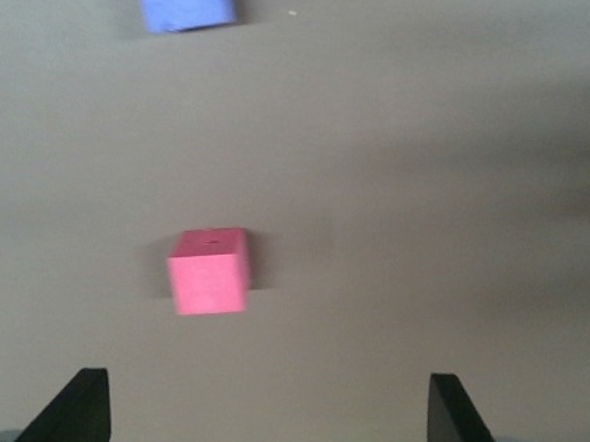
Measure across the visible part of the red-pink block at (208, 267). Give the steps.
True span ≈ 7.8 cm
Endpoints: (206, 229), (211, 312)
Apparent span = √((211 − 206)² + (312 − 229)²) = 83 px
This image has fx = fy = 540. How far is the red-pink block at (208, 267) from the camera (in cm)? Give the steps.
Distance from the camera = focal length × true span ÷ apparent span = 540 × 7.8 ÷ 83 = 50.7 cm
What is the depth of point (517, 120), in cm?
49.6
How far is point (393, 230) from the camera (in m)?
0.53
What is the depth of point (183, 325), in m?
0.57
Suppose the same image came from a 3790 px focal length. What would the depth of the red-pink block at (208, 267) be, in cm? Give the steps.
Distance from the camera = focal length × true span ÷ apparent span = 3790 × 7.8 ÷ 83 = 356.2 cm
